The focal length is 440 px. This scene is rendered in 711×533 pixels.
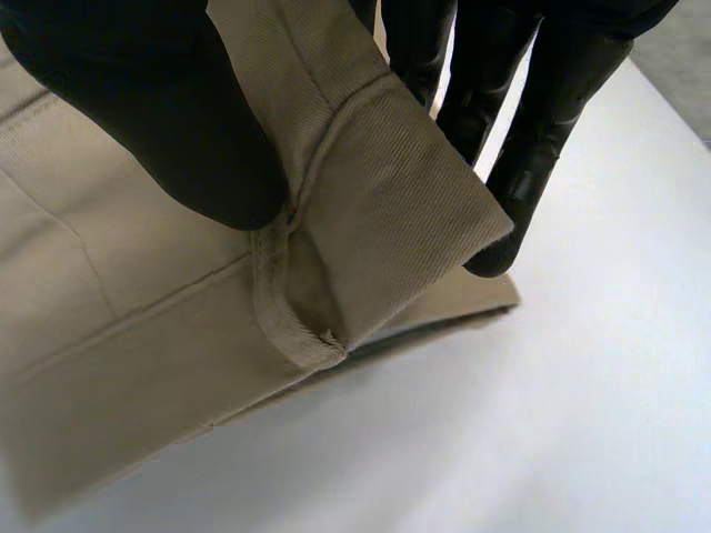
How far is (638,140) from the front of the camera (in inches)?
20.48

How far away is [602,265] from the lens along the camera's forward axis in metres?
0.454

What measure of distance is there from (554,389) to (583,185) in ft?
0.742

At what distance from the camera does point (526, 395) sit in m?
0.388

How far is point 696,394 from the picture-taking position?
429 mm

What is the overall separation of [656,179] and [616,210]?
83 millimetres

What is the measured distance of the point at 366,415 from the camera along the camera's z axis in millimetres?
352

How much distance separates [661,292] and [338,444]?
0.378m

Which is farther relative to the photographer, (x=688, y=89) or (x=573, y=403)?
(x=688, y=89)

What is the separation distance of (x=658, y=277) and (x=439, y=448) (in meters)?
0.313

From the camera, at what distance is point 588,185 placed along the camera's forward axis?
1.569ft

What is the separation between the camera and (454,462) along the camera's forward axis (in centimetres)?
35.7

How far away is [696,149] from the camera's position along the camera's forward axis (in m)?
0.543

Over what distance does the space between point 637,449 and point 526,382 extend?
0.399 feet

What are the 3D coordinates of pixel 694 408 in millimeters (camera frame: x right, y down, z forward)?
(335, 142, 423)

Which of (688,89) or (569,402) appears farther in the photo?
(688,89)

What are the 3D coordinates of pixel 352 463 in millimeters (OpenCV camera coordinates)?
(1, 156, 339)

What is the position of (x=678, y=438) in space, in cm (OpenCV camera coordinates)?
(30.8, 16.5, 40.8)

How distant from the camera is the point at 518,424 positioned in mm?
379

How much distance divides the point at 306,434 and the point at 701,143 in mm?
596
